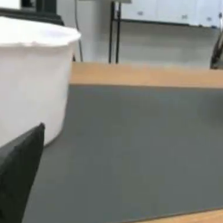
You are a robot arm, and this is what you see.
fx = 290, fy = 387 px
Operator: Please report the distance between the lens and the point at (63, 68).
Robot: 32.0 cm
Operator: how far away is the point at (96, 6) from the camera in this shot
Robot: 299.5 cm
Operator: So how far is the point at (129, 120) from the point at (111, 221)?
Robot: 21.0 cm
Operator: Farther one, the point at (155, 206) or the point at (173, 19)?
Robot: the point at (173, 19)
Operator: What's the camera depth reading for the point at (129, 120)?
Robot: 43.3 cm
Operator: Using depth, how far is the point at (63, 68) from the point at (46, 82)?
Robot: 2.6 cm
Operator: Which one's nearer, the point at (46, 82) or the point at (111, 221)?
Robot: the point at (111, 221)
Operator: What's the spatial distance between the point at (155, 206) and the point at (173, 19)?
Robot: 299.8 cm
